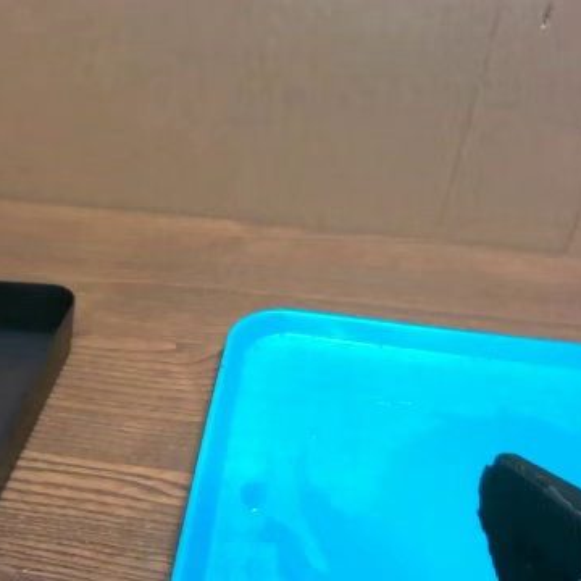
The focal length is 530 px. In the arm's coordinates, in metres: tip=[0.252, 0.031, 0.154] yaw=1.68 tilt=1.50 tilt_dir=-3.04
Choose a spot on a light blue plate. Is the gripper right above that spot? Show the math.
Light blue plate: at (368, 410)
Spot straight below the gripper: below the image
Error right in the image ≈ 0.105 m
Error up in the image ≈ 0.200 m
Image right, in the arm's axes = (cos(yaw), sin(yaw)) = (cos(1.68), sin(1.68)) = (-0.109, 0.994)
Image up, in the arm's axes = (-sin(yaw), cos(yaw)) = (-0.994, -0.109)
Move = error right × image right + error up × image up = 0.105 × (-0.109, 0.994) + 0.200 × (-0.994, -0.109) = (-0.210, 0.083) m
New position = tip + move = (0.252, 0.031) + (-0.210, 0.083) = (0.042, 0.114) m
Length of the move = √((-0.210)² + 0.083²) = 0.226 m
Lined up (within 0.02 m)? 0.226 ≥ 0.02, so no
